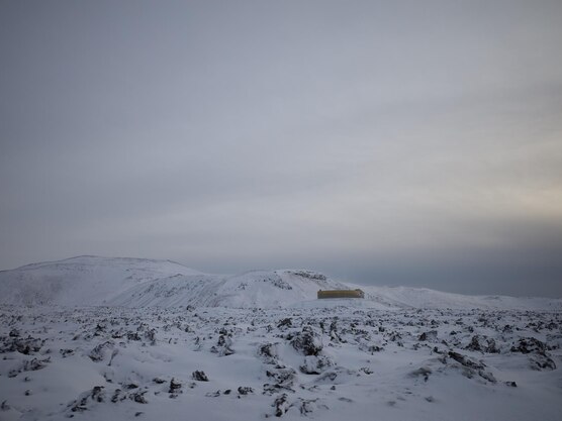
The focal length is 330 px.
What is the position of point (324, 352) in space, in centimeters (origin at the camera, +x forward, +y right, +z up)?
(921, 123, -403)

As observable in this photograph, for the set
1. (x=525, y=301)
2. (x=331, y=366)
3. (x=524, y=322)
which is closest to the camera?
(x=331, y=366)

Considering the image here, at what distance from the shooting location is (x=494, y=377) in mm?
5951

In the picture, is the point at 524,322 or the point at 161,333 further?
the point at 524,322

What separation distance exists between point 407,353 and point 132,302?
201 ft

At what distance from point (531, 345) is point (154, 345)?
1104cm

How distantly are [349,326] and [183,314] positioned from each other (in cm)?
1380

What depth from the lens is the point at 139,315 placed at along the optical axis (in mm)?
24750

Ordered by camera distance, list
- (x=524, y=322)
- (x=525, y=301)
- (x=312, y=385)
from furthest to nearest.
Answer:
(x=525, y=301) → (x=524, y=322) → (x=312, y=385)

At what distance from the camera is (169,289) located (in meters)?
61.4

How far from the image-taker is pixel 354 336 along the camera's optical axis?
12.5 m

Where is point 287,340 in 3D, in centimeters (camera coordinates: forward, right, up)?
(1009, 20, -405)

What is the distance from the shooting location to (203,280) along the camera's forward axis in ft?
205

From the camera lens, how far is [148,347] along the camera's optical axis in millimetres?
9713

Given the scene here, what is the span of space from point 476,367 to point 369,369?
257 centimetres

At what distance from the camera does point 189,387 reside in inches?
242

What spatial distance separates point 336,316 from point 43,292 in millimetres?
74865

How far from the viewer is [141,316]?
76.1 ft

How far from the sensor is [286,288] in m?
55.1

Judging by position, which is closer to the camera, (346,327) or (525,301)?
(346,327)

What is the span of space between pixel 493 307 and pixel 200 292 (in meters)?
46.0

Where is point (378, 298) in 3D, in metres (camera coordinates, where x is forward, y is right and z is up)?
(56.99, 16.91, -15.42)

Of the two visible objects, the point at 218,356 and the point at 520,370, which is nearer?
the point at 520,370
